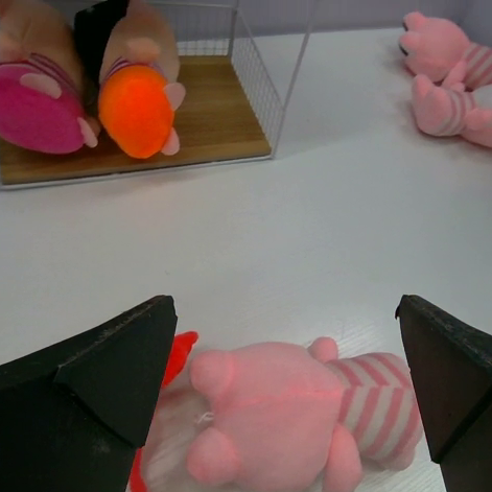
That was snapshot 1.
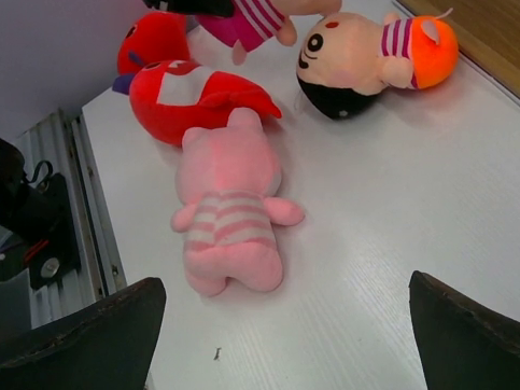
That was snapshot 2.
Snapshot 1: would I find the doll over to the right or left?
left
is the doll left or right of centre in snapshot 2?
right
